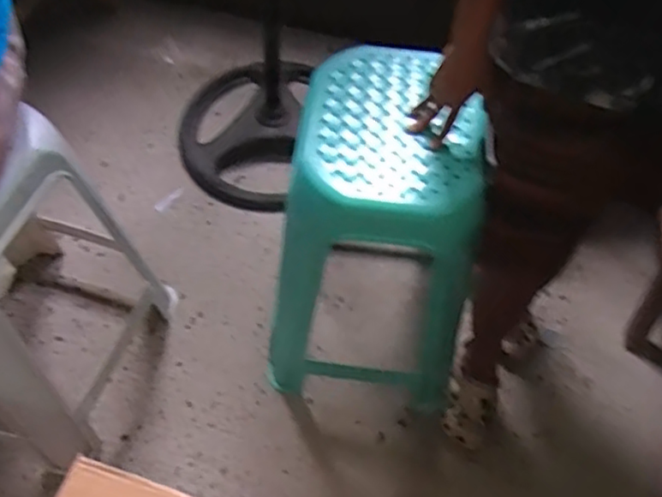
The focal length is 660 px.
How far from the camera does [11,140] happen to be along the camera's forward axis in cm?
89.7

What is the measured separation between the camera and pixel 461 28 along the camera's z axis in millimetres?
904

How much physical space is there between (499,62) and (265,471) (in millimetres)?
916

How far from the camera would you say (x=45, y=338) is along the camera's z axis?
150.8cm

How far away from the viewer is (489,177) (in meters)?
1.003

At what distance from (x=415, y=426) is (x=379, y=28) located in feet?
3.418

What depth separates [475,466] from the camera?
1.384 meters

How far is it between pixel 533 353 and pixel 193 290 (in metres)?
0.828

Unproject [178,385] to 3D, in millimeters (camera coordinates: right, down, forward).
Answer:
(-339, 303, 1463)

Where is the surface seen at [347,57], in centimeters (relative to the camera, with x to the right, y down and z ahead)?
(2.7, -31.8, 109.9)

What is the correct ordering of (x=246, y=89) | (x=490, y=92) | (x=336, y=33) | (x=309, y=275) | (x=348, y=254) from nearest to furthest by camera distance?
(x=490, y=92) → (x=309, y=275) → (x=348, y=254) → (x=336, y=33) → (x=246, y=89)

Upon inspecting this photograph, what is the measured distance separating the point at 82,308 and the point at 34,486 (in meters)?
0.413

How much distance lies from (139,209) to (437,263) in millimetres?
1005

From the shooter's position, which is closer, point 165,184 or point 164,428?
point 164,428

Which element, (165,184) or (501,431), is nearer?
(501,431)

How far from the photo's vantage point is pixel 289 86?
1878mm

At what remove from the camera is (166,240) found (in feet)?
5.528

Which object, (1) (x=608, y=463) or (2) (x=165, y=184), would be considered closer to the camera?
(1) (x=608, y=463)

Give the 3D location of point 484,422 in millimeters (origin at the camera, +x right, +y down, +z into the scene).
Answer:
(325, 369, 1395)

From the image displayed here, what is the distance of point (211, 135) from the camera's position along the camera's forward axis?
1917mm

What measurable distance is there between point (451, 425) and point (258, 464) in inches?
16.22

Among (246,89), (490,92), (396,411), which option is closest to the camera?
(490,92)

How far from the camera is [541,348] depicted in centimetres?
154.7
